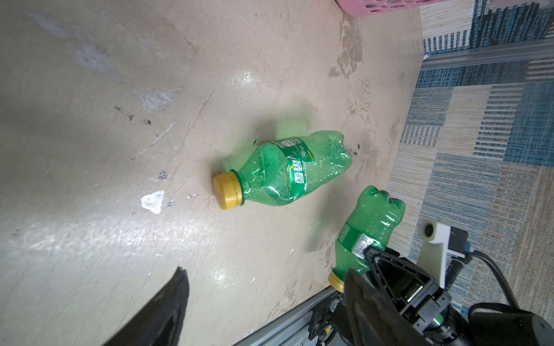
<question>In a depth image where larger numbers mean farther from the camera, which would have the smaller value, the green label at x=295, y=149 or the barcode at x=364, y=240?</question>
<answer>the green label</answer>
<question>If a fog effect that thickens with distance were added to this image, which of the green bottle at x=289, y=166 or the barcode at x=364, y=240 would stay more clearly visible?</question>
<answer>the green bottle</answer>
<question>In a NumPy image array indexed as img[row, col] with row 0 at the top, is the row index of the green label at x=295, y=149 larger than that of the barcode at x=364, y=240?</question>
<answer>no</answer>
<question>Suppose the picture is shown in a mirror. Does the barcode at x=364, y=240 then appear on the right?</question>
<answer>no</answer>
